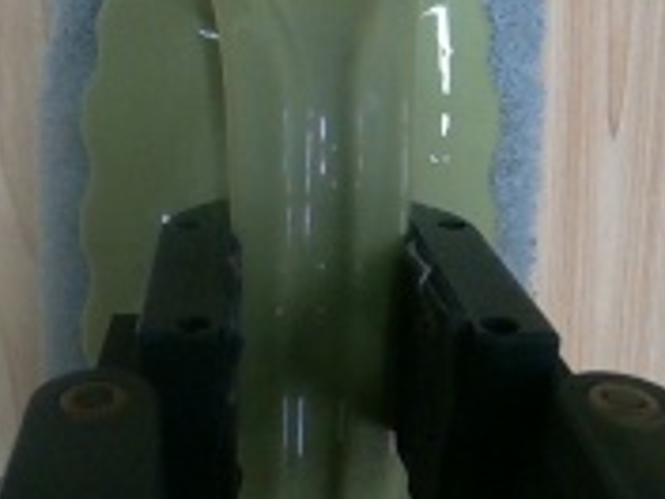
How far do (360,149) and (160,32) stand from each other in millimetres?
27

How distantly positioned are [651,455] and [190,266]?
45 millimetres

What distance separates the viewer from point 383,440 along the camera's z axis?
0.310 ft

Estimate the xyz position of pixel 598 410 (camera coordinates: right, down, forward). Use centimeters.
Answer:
(2.3, 1.4, 7.4)

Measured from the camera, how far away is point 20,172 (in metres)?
0.151

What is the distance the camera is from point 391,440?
0.311 feet

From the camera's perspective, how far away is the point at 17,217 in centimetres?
15.2

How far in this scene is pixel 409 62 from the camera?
3.69 inches

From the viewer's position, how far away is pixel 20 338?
0.157 m

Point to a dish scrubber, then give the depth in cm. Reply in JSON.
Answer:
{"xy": [300, 13], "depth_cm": 9.0}

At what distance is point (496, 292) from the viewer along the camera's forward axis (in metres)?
0.084

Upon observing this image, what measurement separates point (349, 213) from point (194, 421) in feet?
0.096

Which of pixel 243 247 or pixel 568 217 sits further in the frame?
pixel 568 217

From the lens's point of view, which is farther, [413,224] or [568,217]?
[568,217]

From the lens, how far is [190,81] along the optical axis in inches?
3.69

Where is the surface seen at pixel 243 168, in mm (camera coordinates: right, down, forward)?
(-10, -9, 90)

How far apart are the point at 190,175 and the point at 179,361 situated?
0.029m
